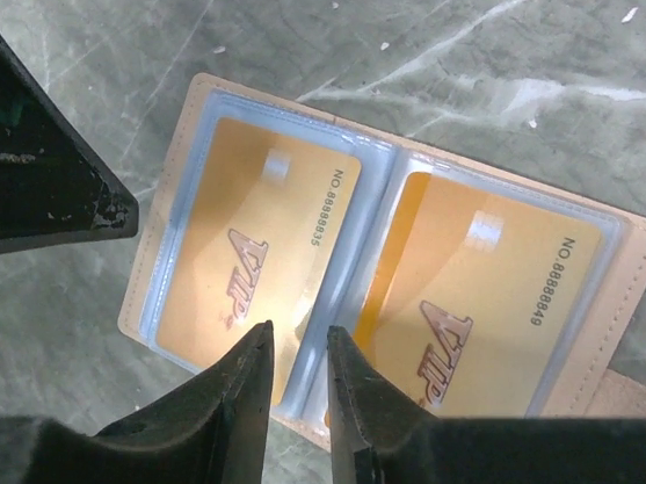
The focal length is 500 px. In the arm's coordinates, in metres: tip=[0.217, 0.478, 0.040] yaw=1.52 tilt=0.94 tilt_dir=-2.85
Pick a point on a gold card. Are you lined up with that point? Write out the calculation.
Gold card: pixel (276, 182)
Going straight down, the gripper lands at: (330, 327)
Offset right in the picture ~ -0.016 m
Offset up in the picture ~ 0.049 m
Picture right, in the arm's axes = (cos(yaw), sin(yaw)) = (cos(1.52), sin(1.52)) = (0.051, 0.999)
Picture up, in the arm's axes = (-sin(yaw), cos(yaw)) = (-0.999, 0.051)
Move = offset right * picture right + offset up * picture up = -0.016 * (0.051, 0.999) + 0.049 * (-0.999, 0.051) = (-0.050, -0.013) m
New position = tip + move = (0.217, 0.478) + (-0.050, -0.013) = (0.167, 0.465) m
Length of the move = sqrt((-0.050)**2 + (-0.013)**2) = 0.052 m
Lined up (within 0.02 m)? 0.052 >= 0.02, so no
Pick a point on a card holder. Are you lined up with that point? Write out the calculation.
Card holder: pixel (255, 147)
Going straight down, the gripper lands at: (330, 327)
Offset right in the picture ~ -0.023 m
Offset up in the picture ~ 0.062 m
Picture right, in the arm's axes = (cos(yaw), sin(yaw)) = (cos(1.52), sin(1.52)) = (0.051, 0.999)
Picture up, in the arm's axes = (-sin(yaw), cos(yaw)) = (-0.999, 0.051)
Move = offset right * picture right + offset up * picture up = -0.023 * (0.051, 0.999) + 0.062 * (-0.999, 0.051) = (-0.063, -0.020) m
New position = tip + move = (0.217, 0.478) + (-0.063, -0.020) = (0.154, 0.458) m
Length of the move = sqrt((-0.063)**2 + (-0.020)**2) = 0.066 m
Lined up (within 0.02 m)? 0.066 >= 0.02, so no
